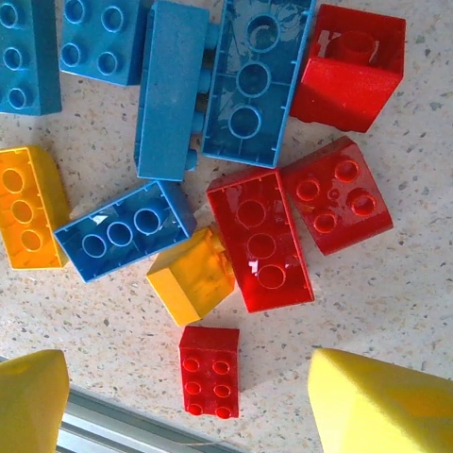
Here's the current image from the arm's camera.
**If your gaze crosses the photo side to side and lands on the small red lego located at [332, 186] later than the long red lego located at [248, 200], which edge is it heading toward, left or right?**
Right.

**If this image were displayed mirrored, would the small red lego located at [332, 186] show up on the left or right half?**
Left.

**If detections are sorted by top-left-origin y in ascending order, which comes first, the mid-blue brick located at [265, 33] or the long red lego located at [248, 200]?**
The mid-blue brick.

